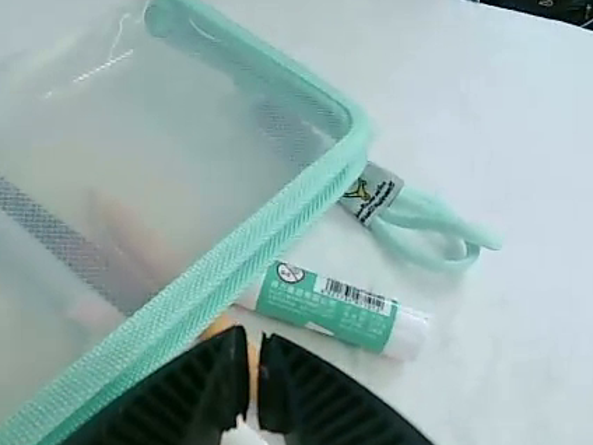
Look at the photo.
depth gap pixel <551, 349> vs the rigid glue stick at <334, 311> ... 3.3cm
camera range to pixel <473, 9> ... 43.2cm
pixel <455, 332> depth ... 25.1cm
